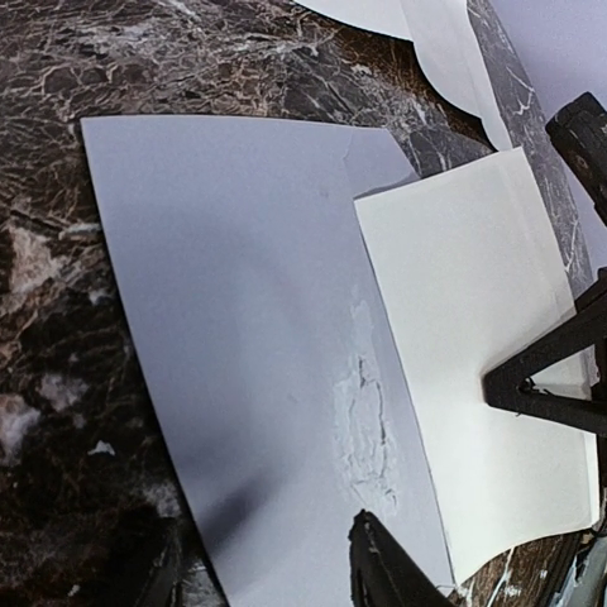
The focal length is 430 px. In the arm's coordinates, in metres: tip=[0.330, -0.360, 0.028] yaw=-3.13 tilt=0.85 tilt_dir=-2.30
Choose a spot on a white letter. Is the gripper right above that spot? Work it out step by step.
White letter: pixel (471, 366)
Where the gripper would land: (231, 519)
Offset right in the image ≈ 0.110 m
Offset up in the image ≈ 0.040 m
Image right, in the arm's axes = (cos(yaw), sin(yaw)) = (cos(-3.13), sin(-3.13)) = (-1.000, -0.012)
Image up, in the arm's axes = (-sin(yaw), cos(yaw)) = (0.012, -1.000)
Move = offset right × image right + offset up × image up = 0.110 × (-1.000, -0.012) + 0.040 × (0.012, -1.000) = (-0.110, -0.041) m
New position = tip + move = (0.330, -0.360) + (-0.110, -0.041) = (0.220, -0.401) m
Length of the move = √((-0.110)² + (-0.041)²) = 0.117 m
Lined up (within 0.02 m)? 0.117 ≥ 0.02, so no
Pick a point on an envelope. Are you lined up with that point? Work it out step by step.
Envelope: pixel (230, 329)
Where the gripper would land: (231, 519)
Offset right in the image ≈ 0.001 m
Offset up in the image ≈ 0.051 m
Image right, in the arm's axes = (cos(yaw), sin(yaw)) = (cos(-3.13), sin(-3.13)) = (-1.000, -0.012)
Image up, in the arm's axes = (-sin(yaw), cos(yaw)) = (0.012, -1.000)
Move = offset right × image right + offset up × image up = 0.001 × (-1.000, -0.012) + 0.051 × (0.012, -1.000) = (0.000, -0.051) m
New position = tip + move = (0.330, -0.360) + (0.000, -0.051) = (0.330, -0.411) m
Length of the move = √(0.000² + (-0.051)²) = 0.051 m
Lined up (within 0.02 m)? 0.051 ≥ 0.02, so no
